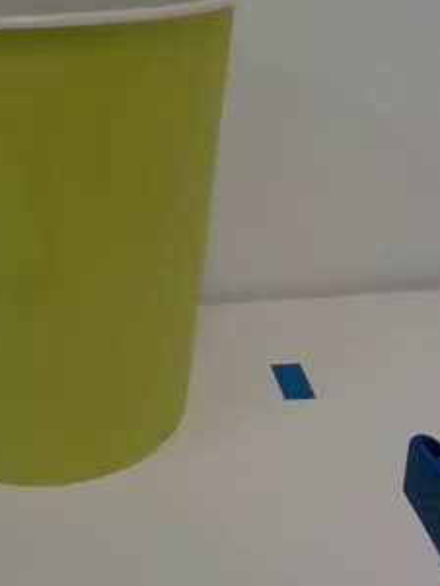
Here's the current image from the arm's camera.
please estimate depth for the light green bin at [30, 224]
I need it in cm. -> 30.7 centimetres
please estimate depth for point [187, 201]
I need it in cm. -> 35.0 centimetres
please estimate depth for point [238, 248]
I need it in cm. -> 54.7 centimetres
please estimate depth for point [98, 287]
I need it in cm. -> 33.5 centimetres
